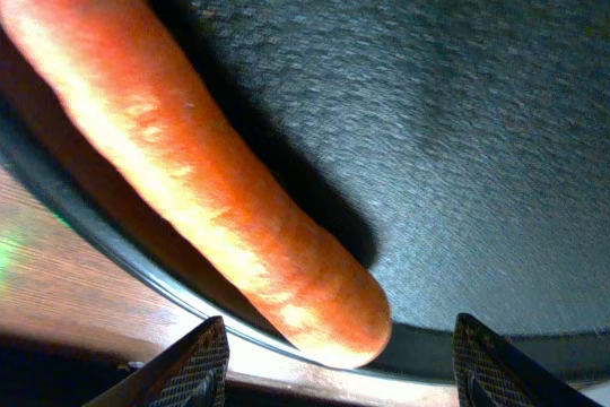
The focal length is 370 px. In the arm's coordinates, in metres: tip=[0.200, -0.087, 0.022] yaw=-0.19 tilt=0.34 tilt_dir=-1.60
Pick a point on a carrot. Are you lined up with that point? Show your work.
Carrot: at (97, 45)
Going straight down, the gripper lands at: (335, 236)
Offset right in the picture ≈ -0.042 m
Offset up in the picture ≈ 0.065 m
Picture right, in the arm's axes = (cos(yaw), sin(yaw)) = (cos(-0.19), sin(-0.19)) = (0.982, -0.189)
Picture up, in the arm's axes = (-sin(yaw), cos(yaw)) = (0.189, 0.982)
Move = offset right * picture right + offset up * picture up = -0.042 * (0.982, -0.189) + 0.065 * (0.189, 0.982) = (-0.029, 0.072) m
Target = tip + move = (0.200, -0.087) + (-0.029, 0.072) = (0.171, -0.015) m
Length of the move = sqrt((-0.029)^2 + 0.072^2) = 0.078 m
Lined up (within 0.02 m)? 0.078 >= 0.02, so no
